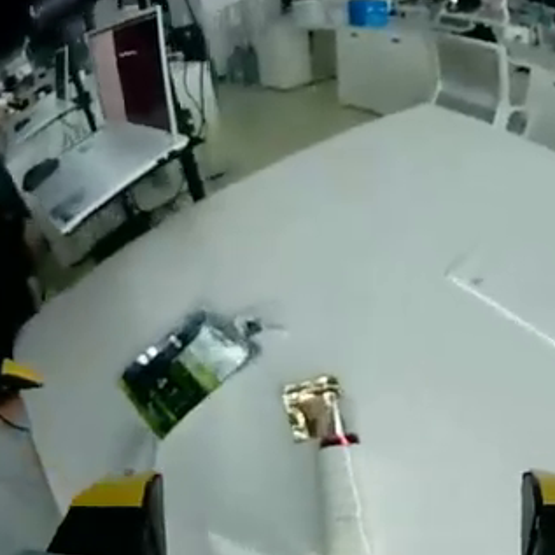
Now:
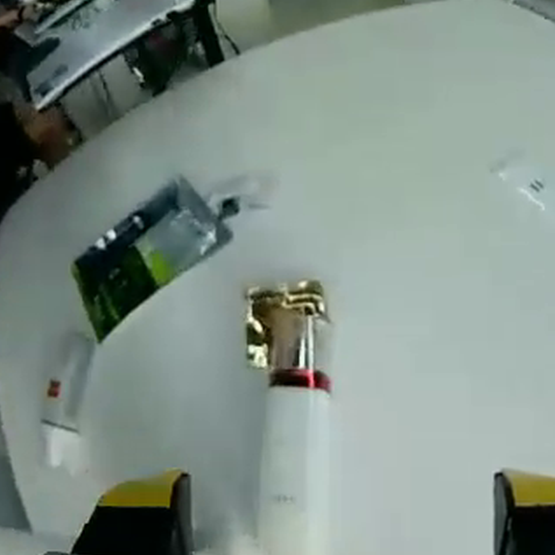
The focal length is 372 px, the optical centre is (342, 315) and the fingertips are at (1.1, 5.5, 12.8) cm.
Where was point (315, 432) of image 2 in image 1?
[356, 475]
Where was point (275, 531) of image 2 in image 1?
[338, 542]
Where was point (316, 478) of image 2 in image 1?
[363, 507]
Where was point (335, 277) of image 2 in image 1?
[346, 373]
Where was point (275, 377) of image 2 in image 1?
[319, 444]
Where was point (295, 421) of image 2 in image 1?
[338, 469]
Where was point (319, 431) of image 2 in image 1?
[358, 473]
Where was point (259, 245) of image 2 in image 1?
[284, 356]
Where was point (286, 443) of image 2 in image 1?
[335, 485]
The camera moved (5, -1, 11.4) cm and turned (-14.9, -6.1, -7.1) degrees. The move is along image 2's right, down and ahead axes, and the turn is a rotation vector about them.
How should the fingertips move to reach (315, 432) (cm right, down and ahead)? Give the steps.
Match in image 1: (356, 475)
Lens distortion: small
Without the rotation = (356, 475) rotated by (14.9, 6.1, 7.1) degrees = (381, 373)
Disparity in x = 381 − 315 = 66 px
Pixels from centre = 381 − 342 = 39 px
Depth = (focal length × move right − pixels from centre × move ahead) ÷ disparity = (372 × 5 − 39 × 11.4) ÷ 66 = (1860 − 444.6) ÷ 66 = 1415.4 ÷ 66 = 21.4 cm
Right of the camera ≈ -1.6 cm
Down from the camera ≈ 7.0 cm
From the fingertips = (right, down, depth) − fingertips = (-1.6, 7.0, 21.4) − (1.1, 5.5, 12.8) = (-2.7, 1.5, 8.6) cm
Is that point where the fingertips would close? no
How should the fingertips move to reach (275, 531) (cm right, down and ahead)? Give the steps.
Match in image 1: (338, 542)
Lens distortion: too large to triangulate
Depth ≈ 18.2 cm
Right of the camera ≈ -3.8 cm
Down from the camera ≈ 12.2 cm
From the fingertips = (right, down, depth) − fingertips = (-3.8, 12.2, 18.2) − (1.1, 5.5, 12.8) = (-4.9, 6.7, 5.4) cm
Is that point where the fingertips would close? no
